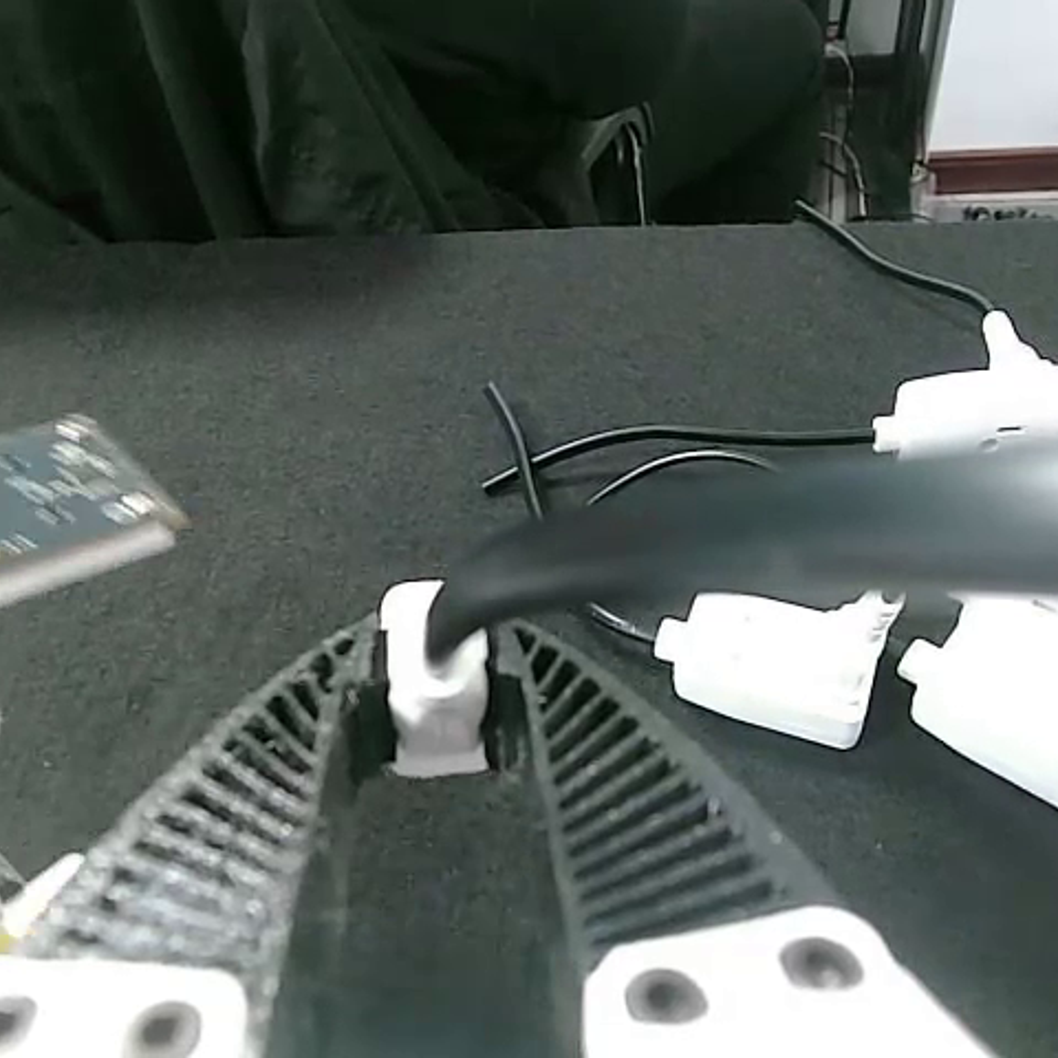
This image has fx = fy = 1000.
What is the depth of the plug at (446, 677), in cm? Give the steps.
True size ~ 1.2 cm
Endpoints: (386, 682), (487, 674)
Size in pixels = sqrt((487 - 386)**2 + (682 - 674)**2) = 101 px
Depth = focal length * true size / size in pixels = 1000 * 1.2 / 101 = 11.9 cm
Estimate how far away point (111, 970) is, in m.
0.075
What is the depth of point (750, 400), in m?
0.335
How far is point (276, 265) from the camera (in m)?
0.452
